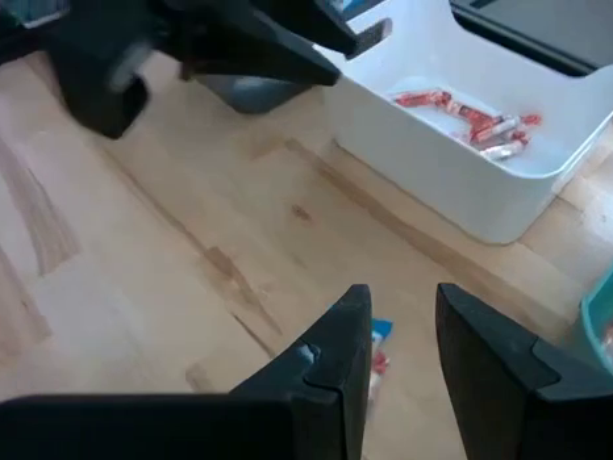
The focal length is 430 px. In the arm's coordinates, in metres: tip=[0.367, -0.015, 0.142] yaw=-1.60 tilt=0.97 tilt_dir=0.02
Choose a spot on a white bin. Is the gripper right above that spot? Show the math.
White bin: pixel (490, 196)
Where the gripper would land: (407, 428)
Offset right in the image ≈ 0.054 m
Offset up in the image ≈ 0.120 m
Image right, in the arm's axes = (cos(yaw), sin(yaw)) = (cos(-1.60), sin(-1.60)) = (-0.029, -1.000)
Image up, in the arm's axes = (-sin(yaw), cos(yaw)) = (1.000, -0.029)
Move = offset right * image right + offset up * image up = 0.054 * (-0.029, -1.000) + 0.120 * (1.000, -0.029) = (0.118, -0.057) m
Goal = tip + move = (0.367, -0.015) + (0.118, -0.057) = (0.485, -0.072) m
Length of the move = sqrt(0.118^2 + (-0.057)^2) = 0.131 m
Lined up (within 0.02 m)? 0.131 >= 0.02, so no
